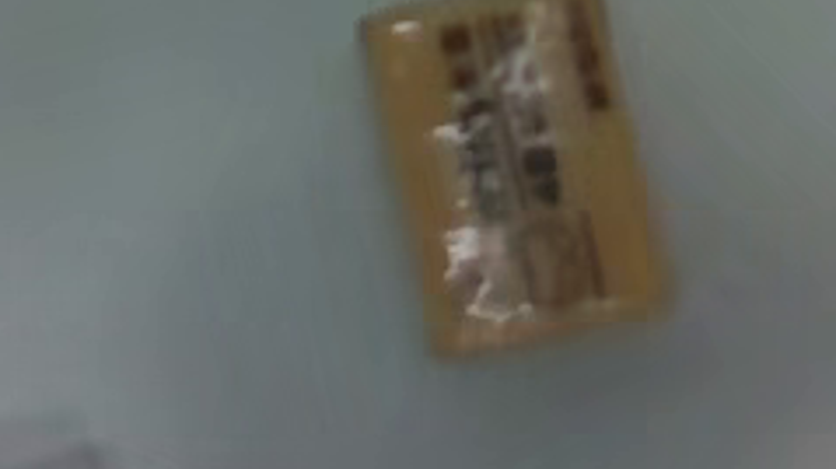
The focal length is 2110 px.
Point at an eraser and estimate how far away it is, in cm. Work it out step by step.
Position in the image: (519, 166)
Endpoints: (398, 190), (633, 135)
Span in the image = √((633 - 398)² + (190 - 135)²) = 241 px
Real span ≈ 2.1 cm
Depth = focal length × real span / span in the image = 2110 × 2.1 / 241 = 18.4 cm
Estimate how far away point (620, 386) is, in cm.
19.7
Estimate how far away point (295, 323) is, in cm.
19.8
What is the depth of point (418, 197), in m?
0.19
